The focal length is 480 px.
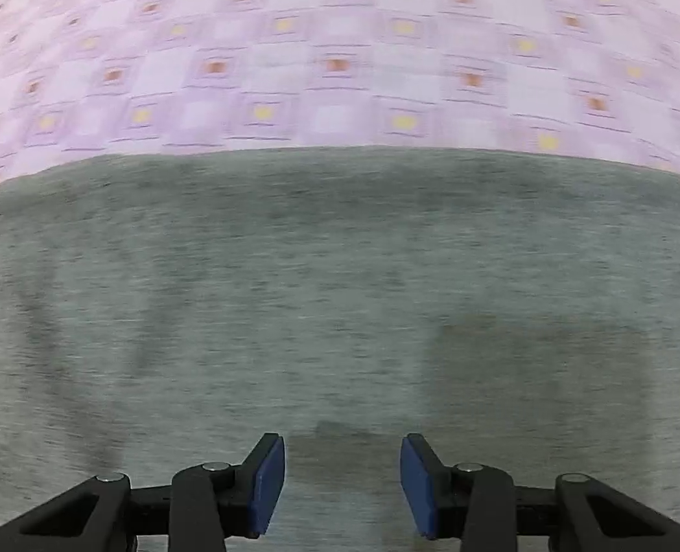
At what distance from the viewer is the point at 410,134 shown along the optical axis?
0.802 ft

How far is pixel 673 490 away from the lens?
165 millimetres

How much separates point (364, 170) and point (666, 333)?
6.20 inches

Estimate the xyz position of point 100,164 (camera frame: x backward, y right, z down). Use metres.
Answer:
(-0.227, -0.123, -0.061)

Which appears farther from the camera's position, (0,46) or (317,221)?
(0,46)

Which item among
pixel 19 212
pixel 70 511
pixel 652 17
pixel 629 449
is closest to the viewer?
pixel 70 511

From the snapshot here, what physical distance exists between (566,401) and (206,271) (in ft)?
0.519

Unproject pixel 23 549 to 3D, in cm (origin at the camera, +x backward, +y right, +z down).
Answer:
(-5.7, -5.2, 4.2)

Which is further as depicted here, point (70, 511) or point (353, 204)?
point (353, 204)

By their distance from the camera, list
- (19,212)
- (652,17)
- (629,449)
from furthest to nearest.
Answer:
(652,17)
(19,212)
(629,449)

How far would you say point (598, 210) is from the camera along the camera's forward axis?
0.209 m

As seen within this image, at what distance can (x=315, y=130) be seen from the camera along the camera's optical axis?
0.249 metres

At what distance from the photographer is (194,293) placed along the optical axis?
0.194 m

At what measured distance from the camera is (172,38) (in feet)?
0.959

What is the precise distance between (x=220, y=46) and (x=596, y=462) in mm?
312

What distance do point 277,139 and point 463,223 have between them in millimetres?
107

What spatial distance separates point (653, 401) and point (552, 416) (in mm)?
54

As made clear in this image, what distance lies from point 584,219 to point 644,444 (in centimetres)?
10.6

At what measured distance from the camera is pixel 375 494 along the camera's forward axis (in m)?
0.166

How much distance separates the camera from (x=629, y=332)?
0.610 ft

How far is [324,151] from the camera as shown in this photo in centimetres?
22.8

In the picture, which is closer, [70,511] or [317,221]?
[70,511]

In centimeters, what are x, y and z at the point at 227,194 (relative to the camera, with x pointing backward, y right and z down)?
(-21.7, -5.1, -3.8)
